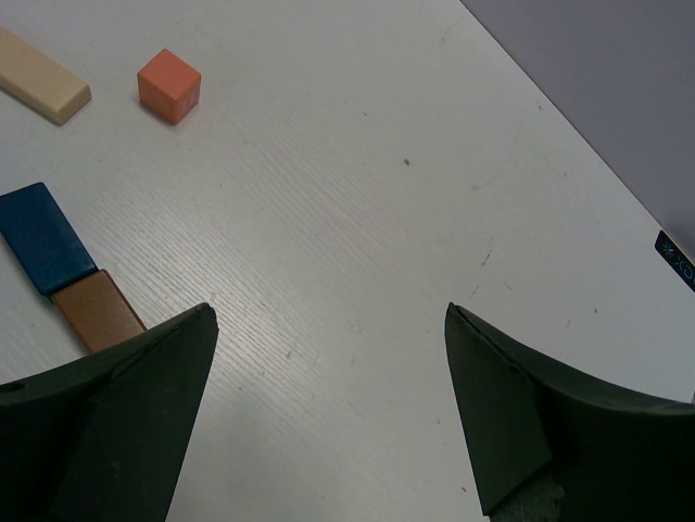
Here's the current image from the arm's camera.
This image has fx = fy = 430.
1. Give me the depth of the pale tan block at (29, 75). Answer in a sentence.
I'd estimate 26.1 cm.
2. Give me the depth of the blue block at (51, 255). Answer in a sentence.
I'd estimate 22.8 cm.
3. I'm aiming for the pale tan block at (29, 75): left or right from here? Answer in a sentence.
For the pale tan block at (29, 75), it's left.
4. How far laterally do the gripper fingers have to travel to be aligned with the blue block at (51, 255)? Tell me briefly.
15.5 cm left.
